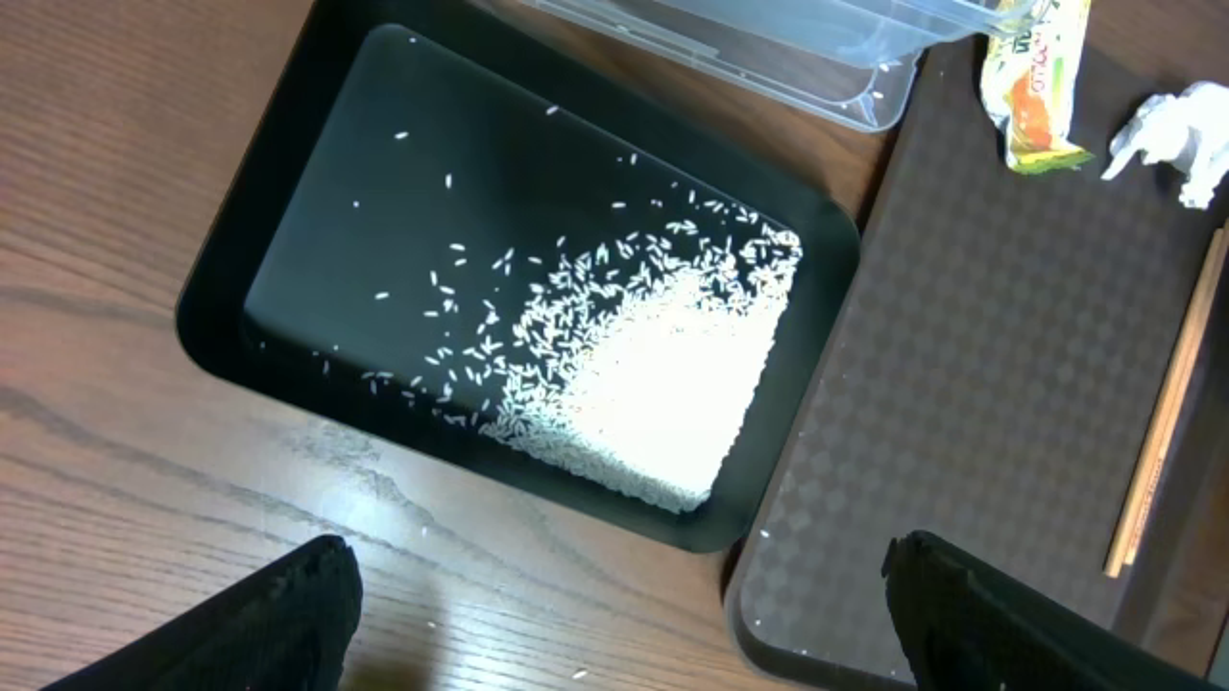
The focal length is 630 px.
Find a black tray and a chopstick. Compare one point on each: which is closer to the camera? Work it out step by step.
Black tray: pixel (304, 252), depth ≈ 29.4 cm
Chopstick: pixel (1128, 534), depth ≈ 40.8 cm
Compare the depths: 29.4 < 40.8
Closer to the camera: black tray
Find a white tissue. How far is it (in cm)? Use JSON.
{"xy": [1176, 131], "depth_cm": 37.8}
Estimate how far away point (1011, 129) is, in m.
0.359
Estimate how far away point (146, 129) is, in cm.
27.7
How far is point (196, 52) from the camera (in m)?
0.279
